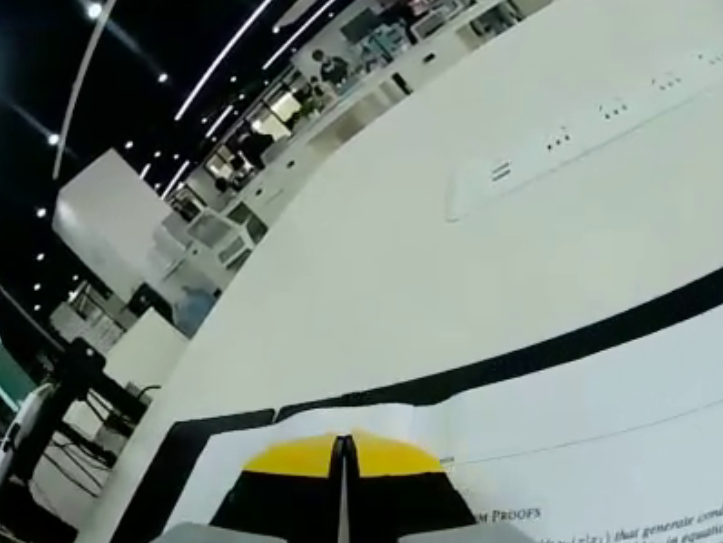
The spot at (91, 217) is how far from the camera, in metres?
Roughly 3.511 m.

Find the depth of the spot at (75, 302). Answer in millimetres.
Around 4280 mm.

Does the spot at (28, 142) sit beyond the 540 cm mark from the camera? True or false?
False.

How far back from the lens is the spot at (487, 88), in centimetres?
Looks like 40.3 cm.

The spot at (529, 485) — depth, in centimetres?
Approximately 7.9 cm.

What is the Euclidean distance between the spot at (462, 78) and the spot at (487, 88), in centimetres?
It's about 16.3 cm.

